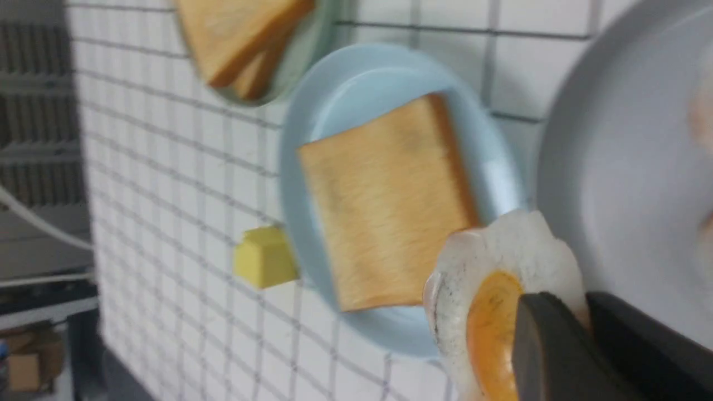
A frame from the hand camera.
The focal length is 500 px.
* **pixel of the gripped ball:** no gripped ball in this image
* **pixel of the plate:** [356, 84]
